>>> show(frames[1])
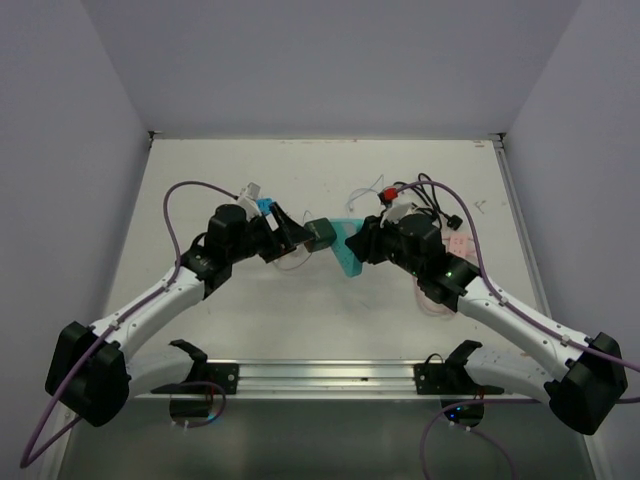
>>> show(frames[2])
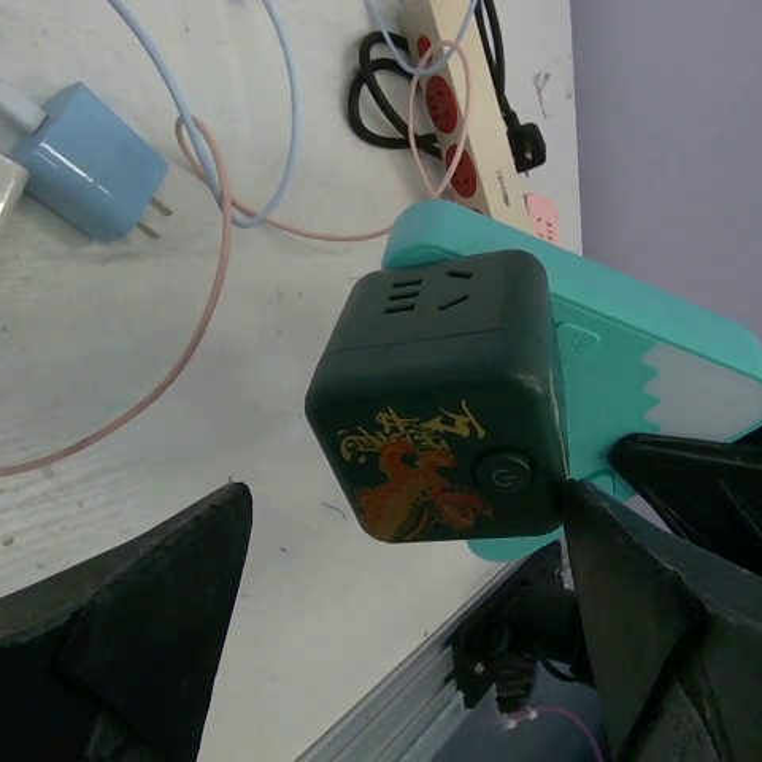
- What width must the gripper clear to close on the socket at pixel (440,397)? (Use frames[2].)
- The real width of the socket at pixel (440,397) is roughly 0.055 m.
